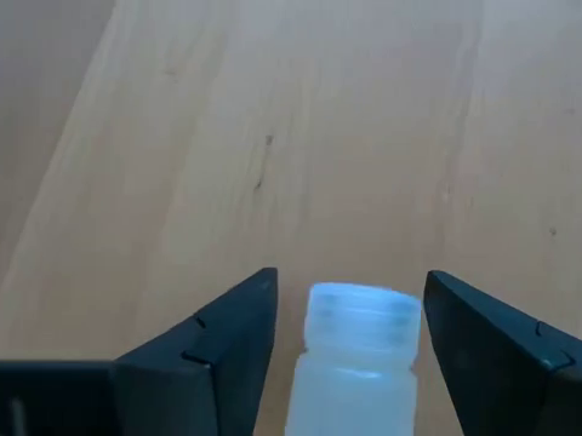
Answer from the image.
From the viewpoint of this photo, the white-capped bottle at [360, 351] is 0.094 m away.
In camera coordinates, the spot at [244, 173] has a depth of 0.139 m.
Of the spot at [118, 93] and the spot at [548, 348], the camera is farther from the spot at [118, 93].
